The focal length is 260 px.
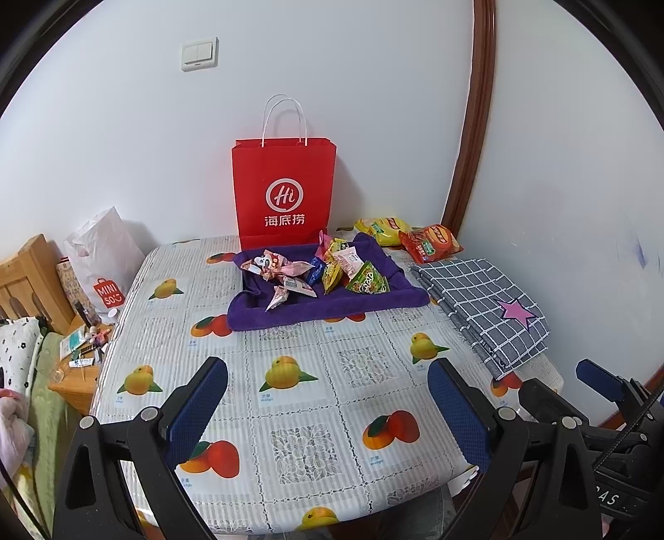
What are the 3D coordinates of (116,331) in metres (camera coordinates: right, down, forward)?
(-0.428, 0.086, 0.377)

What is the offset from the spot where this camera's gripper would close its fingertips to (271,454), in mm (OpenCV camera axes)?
(-72, 172, 136)

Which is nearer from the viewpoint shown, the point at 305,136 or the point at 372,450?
the point at 372,450

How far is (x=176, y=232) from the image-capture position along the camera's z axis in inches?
25.12

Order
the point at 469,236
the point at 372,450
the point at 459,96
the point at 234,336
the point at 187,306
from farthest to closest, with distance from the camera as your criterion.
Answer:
the point at 469,236
the point at 459,96
the point at 187,306
the point at 234,336
the point at 372,450

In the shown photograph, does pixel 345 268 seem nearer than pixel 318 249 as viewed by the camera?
Yes

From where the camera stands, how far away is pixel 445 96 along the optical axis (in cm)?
55.0

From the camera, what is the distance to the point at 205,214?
2.080ft

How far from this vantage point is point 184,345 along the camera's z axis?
383 millimetres

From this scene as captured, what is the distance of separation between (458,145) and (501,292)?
50.6 cm

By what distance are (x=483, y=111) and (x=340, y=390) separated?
872 millimetres

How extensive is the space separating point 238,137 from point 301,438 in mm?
648

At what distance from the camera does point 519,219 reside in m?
0.563

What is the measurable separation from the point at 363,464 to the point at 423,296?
0.355 metres

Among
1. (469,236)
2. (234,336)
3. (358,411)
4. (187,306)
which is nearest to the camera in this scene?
(358,411)

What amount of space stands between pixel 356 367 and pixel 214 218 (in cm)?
55.5

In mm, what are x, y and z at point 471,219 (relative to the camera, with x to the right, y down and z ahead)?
(494, -243, 764)

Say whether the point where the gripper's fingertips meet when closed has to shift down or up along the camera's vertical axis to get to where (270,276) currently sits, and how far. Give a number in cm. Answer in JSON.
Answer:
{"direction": "up", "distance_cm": 5.9}

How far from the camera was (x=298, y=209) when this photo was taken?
0.579 m

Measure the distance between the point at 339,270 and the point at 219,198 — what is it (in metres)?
0.396

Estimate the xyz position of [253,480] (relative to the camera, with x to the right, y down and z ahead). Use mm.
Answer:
(-91, 231, 235)

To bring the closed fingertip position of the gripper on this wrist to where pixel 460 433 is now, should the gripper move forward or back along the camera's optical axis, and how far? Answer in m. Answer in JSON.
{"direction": "back", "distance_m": 0.054}

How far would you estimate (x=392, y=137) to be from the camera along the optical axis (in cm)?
62.4

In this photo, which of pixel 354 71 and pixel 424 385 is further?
pixel 354 71

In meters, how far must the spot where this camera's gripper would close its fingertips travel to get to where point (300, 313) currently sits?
0.316

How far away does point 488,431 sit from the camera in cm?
6.0

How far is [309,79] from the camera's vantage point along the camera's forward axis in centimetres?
46.9
